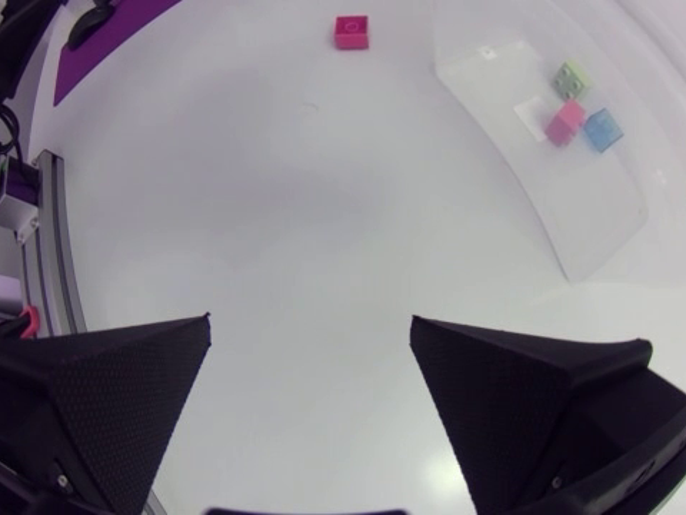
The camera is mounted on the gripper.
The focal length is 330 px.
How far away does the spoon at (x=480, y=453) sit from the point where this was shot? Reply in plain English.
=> I can't spot any spoon.
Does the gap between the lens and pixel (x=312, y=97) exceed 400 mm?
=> No
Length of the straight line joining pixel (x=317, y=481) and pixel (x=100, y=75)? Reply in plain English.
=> The real-world distance between pixel (x=317, y=481) and pixel (x=100, y=75) is approximately 589 mm.
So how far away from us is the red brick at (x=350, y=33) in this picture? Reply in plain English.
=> The red brick at (x=350, y=33) is at a depth of 259 mm.
